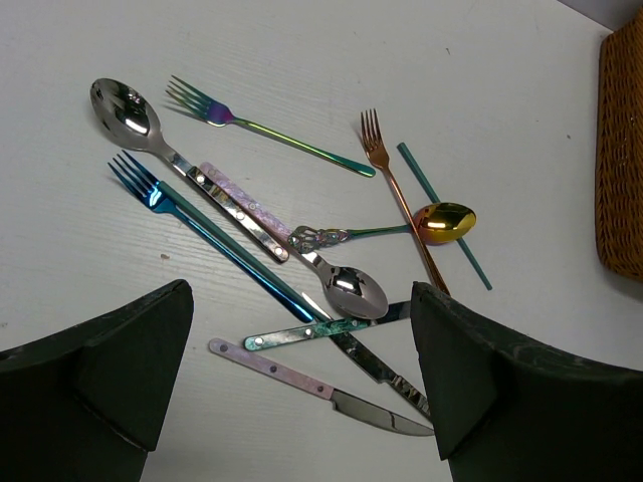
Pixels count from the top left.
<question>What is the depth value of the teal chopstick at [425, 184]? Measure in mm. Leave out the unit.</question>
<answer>424</answer>
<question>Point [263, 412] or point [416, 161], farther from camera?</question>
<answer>point [416, 161]</answer>
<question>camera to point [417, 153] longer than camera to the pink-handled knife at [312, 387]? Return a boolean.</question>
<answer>true</answer>
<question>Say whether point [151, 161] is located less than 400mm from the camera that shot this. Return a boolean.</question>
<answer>true</answer>
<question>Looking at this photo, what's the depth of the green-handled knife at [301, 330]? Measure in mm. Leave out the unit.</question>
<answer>348</answer>
